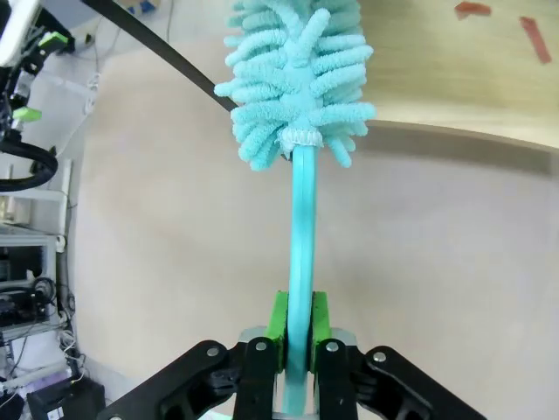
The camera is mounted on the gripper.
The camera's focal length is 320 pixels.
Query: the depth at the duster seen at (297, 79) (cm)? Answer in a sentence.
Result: It's 11.2 cm away.
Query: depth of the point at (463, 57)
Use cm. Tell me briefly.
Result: Around 20.6 cm.
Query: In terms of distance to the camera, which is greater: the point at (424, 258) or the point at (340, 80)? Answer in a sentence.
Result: It would be the point at (424, 258).
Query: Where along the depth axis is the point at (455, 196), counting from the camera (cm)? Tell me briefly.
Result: Roughly 35.2 cm from the viewpoint.
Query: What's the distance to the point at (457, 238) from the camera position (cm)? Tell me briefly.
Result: About 35.0 cm from the camera.
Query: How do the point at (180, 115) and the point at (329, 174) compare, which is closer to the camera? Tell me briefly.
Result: The point at (329, 174), it seems.
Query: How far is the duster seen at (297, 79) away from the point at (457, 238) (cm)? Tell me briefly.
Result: approx 33.1 cm
